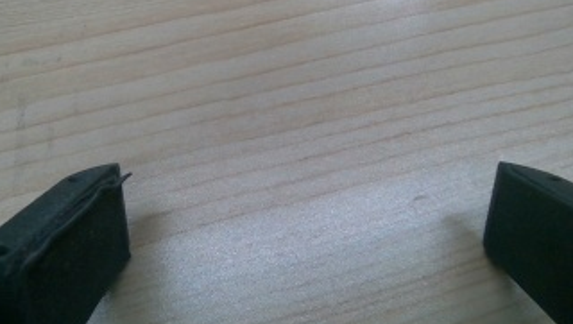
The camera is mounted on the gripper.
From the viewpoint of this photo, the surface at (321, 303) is 4 inches away.
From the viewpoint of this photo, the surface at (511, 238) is 3 inches away.
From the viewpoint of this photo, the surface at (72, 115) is 5 inches away.
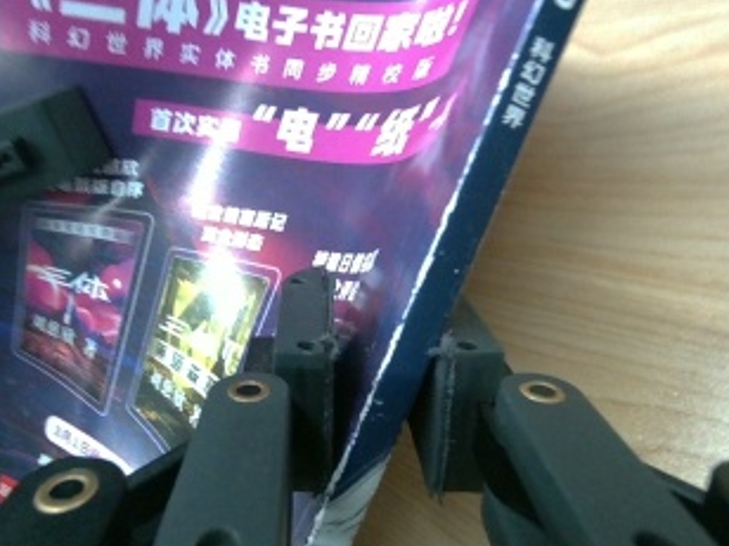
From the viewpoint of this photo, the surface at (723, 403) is 4 inches away.
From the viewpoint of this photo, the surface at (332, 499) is 3 inches away.
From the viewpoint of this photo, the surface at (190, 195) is 6 inches away.
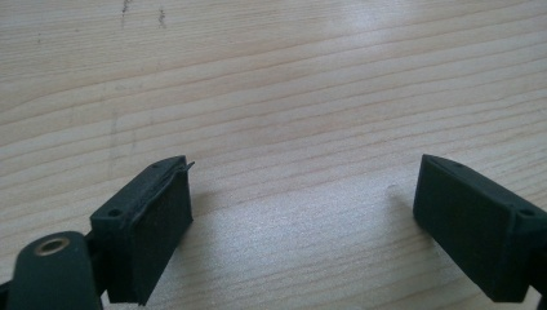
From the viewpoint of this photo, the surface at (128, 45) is 6 inches away.
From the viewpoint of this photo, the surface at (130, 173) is 4 inches away.
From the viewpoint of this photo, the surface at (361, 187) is 4 inches away.
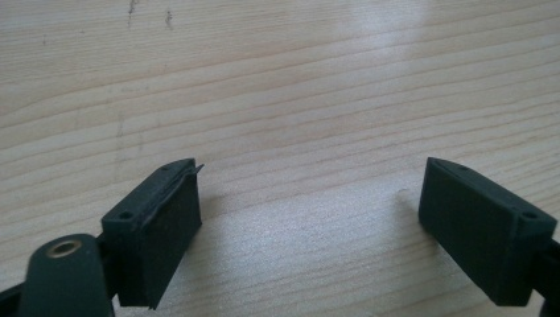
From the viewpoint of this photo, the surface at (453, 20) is 6 inches away.
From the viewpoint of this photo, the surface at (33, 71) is 6 inches away.
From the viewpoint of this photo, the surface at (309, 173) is 5 inches away.
